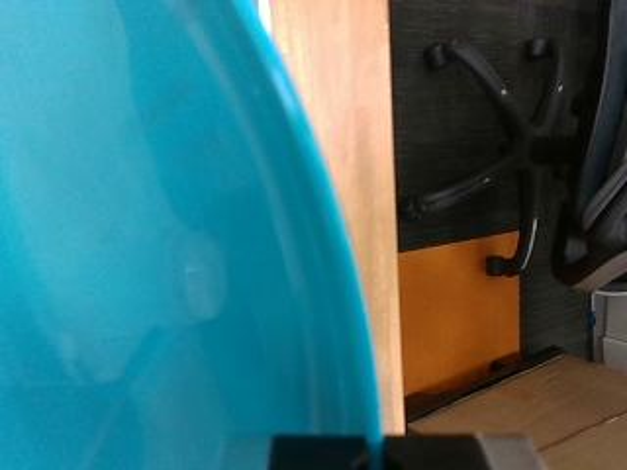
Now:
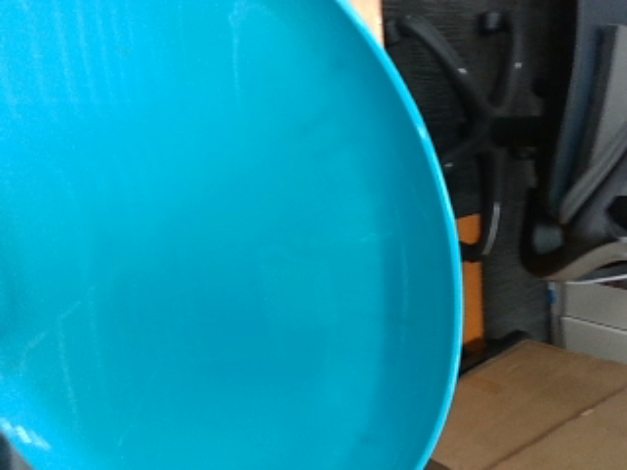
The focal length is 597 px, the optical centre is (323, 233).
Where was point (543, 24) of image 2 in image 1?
[590, 53]
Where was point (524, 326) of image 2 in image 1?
[563, 344]
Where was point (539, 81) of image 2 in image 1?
[576, 102]
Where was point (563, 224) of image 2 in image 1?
[585, 231]
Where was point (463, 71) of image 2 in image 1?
[504, 93]
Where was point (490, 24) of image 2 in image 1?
[536, 50]
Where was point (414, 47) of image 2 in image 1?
[459, 70]
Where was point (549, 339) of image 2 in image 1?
[590, 359]
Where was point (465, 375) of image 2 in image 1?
[497, 384]
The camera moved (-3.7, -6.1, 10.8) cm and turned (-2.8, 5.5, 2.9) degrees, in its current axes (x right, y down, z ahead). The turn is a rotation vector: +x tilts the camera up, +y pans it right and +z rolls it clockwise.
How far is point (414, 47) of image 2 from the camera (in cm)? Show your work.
Match in image 1: (459, 70)
Lens distortion: small
Without the rotation = (459, 70) rotated by (2.8, -5.5, -2.9) degrees = (392, 36)
Disparity in x = 392 − 414 = -22 px
Pixels from centre = 392 − 323 = 69 px
Depth = (focal length × move right − pixels from centre × move ahead) ÷ disparity = (597 × (-3.7) − 69 × 10.8) ÷ (-22) = (-2208.9 − 745.2) ÷ (-22) = -2954.1 ÷ (-22) = 134.3 cm
